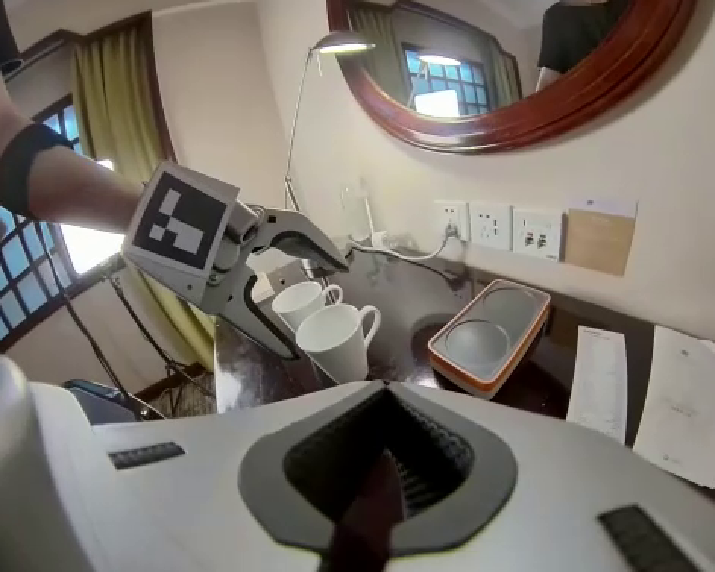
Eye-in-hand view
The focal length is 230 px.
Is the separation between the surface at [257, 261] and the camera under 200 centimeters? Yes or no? yes
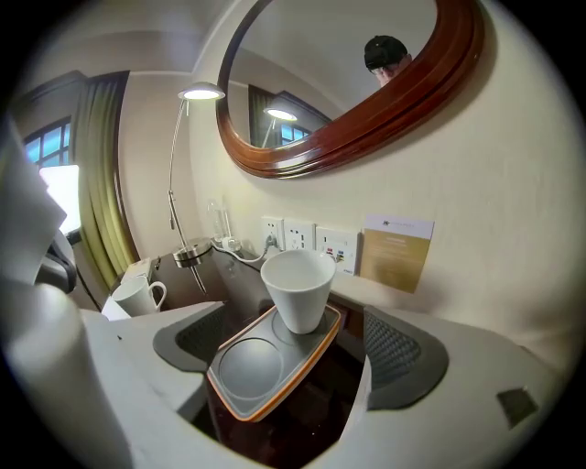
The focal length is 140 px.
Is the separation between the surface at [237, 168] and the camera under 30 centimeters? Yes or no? no
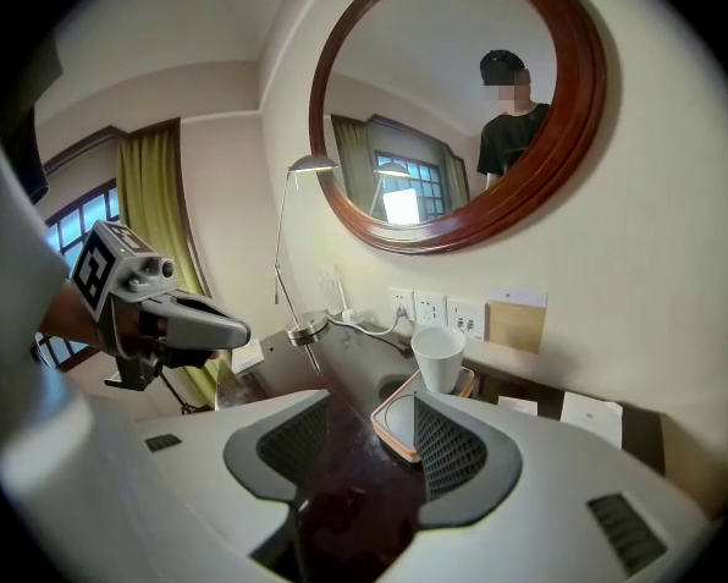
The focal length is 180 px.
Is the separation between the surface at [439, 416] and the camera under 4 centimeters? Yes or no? no
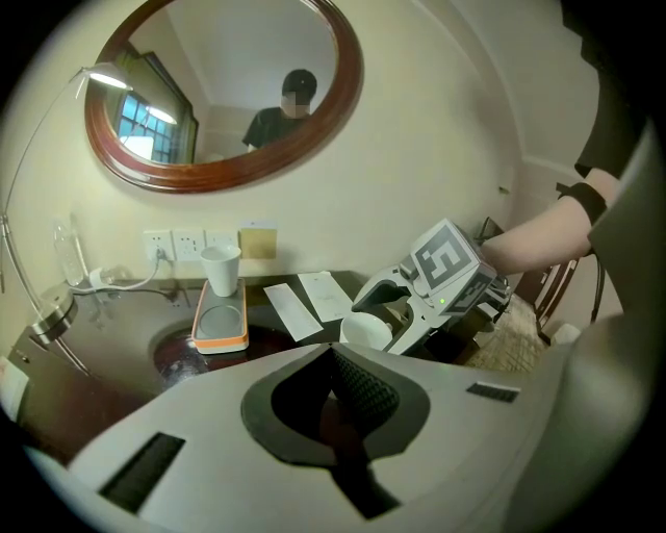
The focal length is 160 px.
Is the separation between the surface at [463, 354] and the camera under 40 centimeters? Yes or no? no
